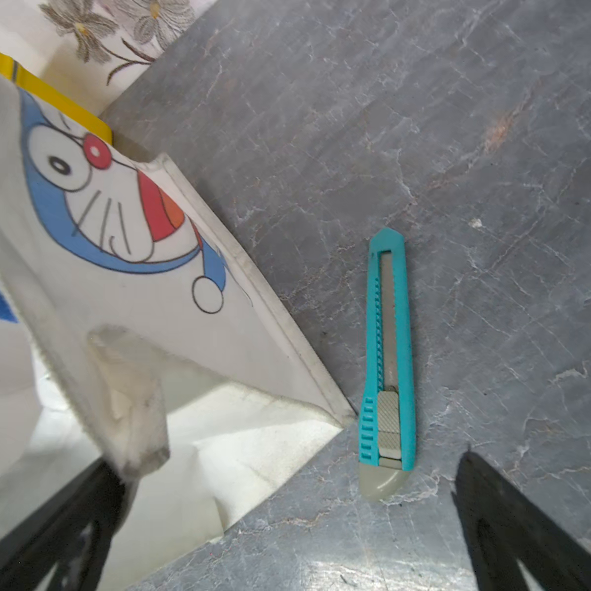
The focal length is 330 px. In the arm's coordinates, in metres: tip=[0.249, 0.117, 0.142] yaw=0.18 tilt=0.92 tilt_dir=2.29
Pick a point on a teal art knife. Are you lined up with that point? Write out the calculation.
Teal art knife: at (386, 421)
Going straight down, the gripper lands at: (403, 435)
Gap right in the image ≈ -0.009 m
Gap up in the image ≈ 0.006 m
Image right, in the arm's axes = (cos(yaw), sin(yaw)) = (cos(0.18), sin(0.18)) = (0.984, 0.179)
Image up, in the arm's axes = (-sin(yaw), cos(yaw)) = (-0.179, 0.984)
Move = gap right * image right + gap up * image up = -0.009 * (0.984, 0.179) + 0.006 * (-0.179, 0.984) = (-0.010, 0.004) m
Goal = tip + move = (0.249, 0.117) + (-0.010, 0.004) = (0.239, 0.121) m
Length of the move = sqrt((-0.010)^2 + 0.004^2) = 0.011 m
Lined up (within 0.02 m)? 0.011 < 0.02, so yes
